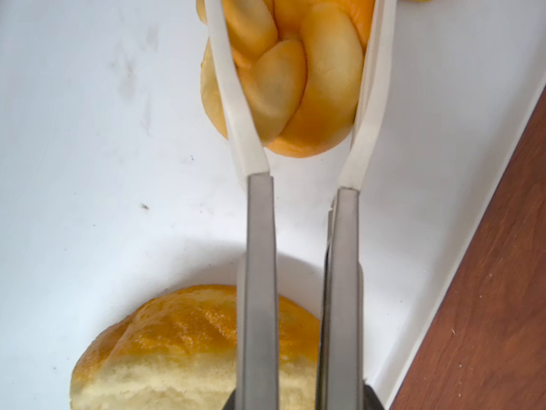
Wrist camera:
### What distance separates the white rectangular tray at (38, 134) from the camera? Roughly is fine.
Approximately 7 in

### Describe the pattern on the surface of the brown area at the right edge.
Wood grain

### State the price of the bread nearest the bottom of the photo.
I can't tell its price from the photo.

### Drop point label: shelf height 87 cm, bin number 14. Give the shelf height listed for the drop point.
The shelf height listed for the drop point is 87 cm.

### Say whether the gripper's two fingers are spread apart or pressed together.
Spread apart

